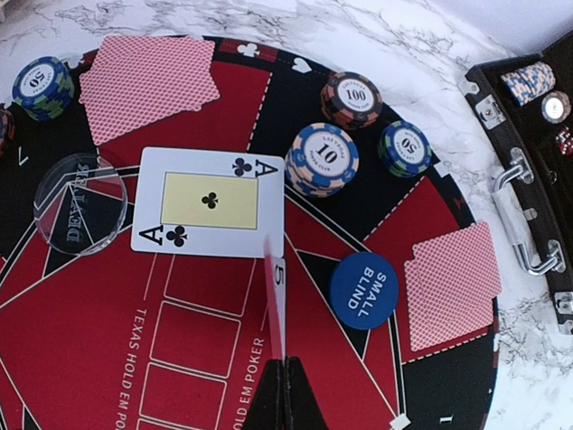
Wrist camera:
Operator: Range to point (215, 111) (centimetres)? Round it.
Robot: 19 cm from the camera.
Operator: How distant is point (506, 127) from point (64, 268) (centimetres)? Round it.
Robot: About 36 cm, straight-line.
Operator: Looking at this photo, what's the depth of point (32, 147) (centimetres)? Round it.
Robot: Estimated at 16 cm.
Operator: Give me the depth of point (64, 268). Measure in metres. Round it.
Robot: That's 0.15 m.
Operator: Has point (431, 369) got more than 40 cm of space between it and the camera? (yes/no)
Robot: No.
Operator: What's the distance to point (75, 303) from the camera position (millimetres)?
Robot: 146 mm or so.
